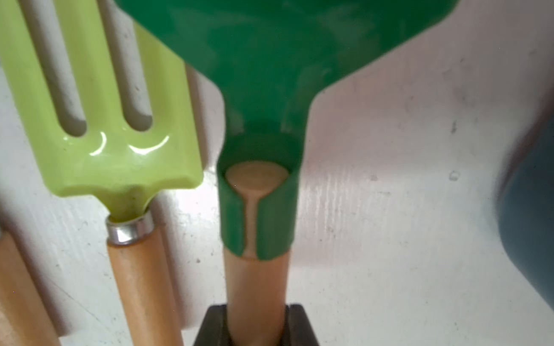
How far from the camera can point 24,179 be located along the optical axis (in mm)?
127

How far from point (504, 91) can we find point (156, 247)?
157 millimetres

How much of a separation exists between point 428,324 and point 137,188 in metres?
0.169

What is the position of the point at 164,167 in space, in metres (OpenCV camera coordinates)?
(-0.049, -0.002, 0.122)

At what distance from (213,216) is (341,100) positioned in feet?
0.253

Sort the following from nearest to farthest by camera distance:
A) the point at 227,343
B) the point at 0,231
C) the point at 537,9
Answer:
the point at 227,343 < the point at 537,9 < the point at 0,231

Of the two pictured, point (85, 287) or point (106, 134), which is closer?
point (106, 134)

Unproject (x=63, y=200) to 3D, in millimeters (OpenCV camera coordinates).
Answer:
(-103, 12, 132)

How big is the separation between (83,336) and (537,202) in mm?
237

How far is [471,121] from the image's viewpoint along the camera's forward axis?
0.120m

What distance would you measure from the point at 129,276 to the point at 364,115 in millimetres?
121

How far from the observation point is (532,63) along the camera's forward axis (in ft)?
0.363

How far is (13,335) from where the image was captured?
0.141m

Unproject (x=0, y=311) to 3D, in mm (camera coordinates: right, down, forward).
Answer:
(-136, 63, 135)

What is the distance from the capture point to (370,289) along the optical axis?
0.157 metres

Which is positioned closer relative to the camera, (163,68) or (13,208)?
(163,68)

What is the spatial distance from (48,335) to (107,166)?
0.105 metres

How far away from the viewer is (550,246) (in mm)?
105

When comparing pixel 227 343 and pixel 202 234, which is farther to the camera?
pixel 202 234

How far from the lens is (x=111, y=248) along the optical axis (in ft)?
0.395

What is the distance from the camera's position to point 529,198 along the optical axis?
11.4 cm

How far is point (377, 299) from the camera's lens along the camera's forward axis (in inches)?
6.30

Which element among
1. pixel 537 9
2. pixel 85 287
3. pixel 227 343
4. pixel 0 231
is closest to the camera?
pixel 227 343
